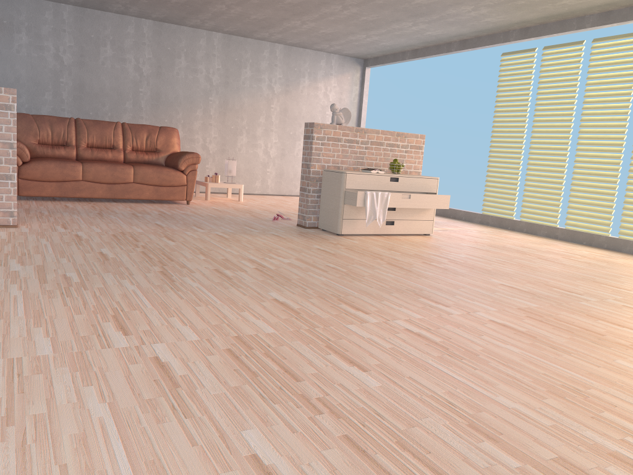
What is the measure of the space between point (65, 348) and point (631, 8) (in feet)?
19.9

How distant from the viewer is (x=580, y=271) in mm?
4316

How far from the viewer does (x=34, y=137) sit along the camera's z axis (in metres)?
6.53

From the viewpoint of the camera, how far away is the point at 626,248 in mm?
5603

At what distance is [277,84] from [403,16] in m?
2.95

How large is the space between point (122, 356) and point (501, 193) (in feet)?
19.9

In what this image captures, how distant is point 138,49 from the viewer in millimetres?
7898

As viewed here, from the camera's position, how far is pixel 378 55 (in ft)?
30.4

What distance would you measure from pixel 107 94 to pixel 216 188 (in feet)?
6.89

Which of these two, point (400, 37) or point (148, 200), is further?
point (400, 37)

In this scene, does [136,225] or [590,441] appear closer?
[590,441]

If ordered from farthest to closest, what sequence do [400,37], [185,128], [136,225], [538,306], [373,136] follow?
[185,128]
[400,37]
[373,136]
[136,225]
[538,306]

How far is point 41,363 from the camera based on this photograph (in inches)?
70.8

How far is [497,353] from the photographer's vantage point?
226 centimetres

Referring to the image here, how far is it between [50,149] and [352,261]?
4.47m

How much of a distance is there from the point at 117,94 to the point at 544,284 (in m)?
6.49

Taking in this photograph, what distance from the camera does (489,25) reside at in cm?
672

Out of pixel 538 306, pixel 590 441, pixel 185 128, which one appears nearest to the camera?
pixel 590 441

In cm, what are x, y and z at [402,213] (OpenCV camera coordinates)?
(86, -24, 552)

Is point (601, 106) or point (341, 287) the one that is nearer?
point (341, 287)

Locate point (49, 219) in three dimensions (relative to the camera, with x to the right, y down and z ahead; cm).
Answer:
(-236, -16, 483)

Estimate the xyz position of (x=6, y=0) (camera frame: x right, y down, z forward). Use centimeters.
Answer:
(-398, -304, 703)

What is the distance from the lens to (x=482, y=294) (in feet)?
10.7
